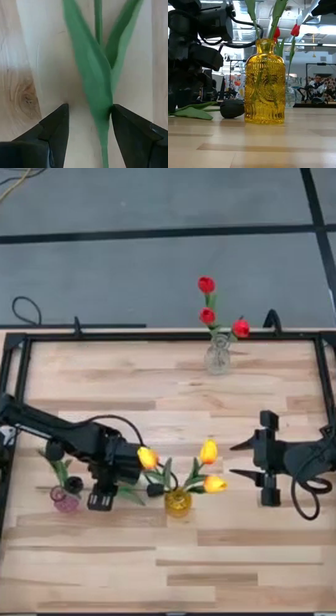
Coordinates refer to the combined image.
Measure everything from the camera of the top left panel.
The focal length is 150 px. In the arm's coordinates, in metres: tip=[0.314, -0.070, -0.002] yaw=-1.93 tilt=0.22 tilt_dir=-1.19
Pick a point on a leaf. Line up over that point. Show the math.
Leaf: pixel (96, 70)
Where the gripper would land: (89, 109)
Offset right in the image ~ 0.004 m
Offset up in the image ~ 0.030 m
Image right, in the arm's axes = (cos(yaw), sin(yaw)) = (cos(-1.93), sin(-1.93)) = (-0.352, -0.936)
Image up, in the arm's axes = (-sin(yaw), cos(yaw)) = (0.936, -0.352)
Move = offset right * image right + offset up * image up = 0.004 * (-0.352, -0.936) + 0.030 * (0.936, -0.352) = (0.027, -0.014) m
New position = tip + move = (0.314, -0.070) + (0.027, -0.014) = (0.341, -0.084) m
Distance to move = sqrt(0.027**2 + (-0.014)**2) = 0.030 m
Lined up before the move (within 0.02 m)? 0.030 >= 0.02, so no
